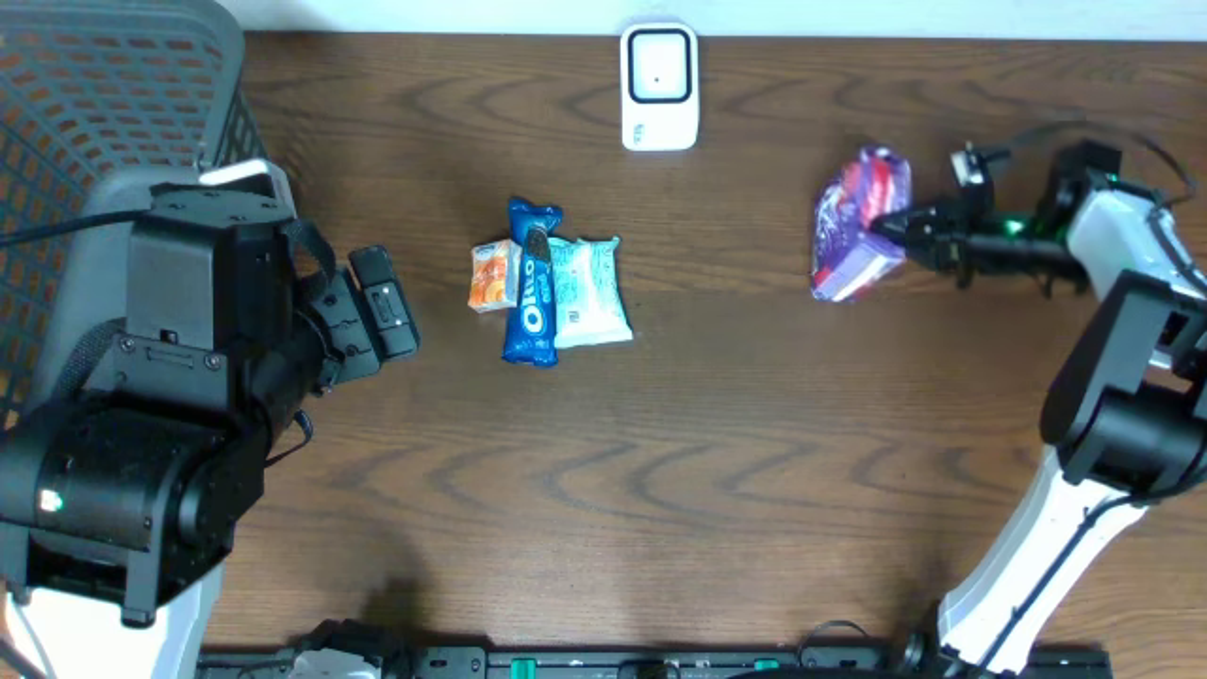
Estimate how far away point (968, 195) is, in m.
0.82
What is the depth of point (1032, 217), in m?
0.81
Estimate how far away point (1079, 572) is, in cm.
60.9
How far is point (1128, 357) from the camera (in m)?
0.54
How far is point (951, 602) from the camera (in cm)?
69.7
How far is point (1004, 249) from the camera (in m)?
0.81
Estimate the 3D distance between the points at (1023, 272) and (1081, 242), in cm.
12.2
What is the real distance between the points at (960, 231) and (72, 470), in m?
0.74
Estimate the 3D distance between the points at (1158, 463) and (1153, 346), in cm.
7.6
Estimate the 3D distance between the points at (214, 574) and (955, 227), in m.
0.70
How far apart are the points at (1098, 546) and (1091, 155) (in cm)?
38.7
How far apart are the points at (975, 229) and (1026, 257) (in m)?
0.05
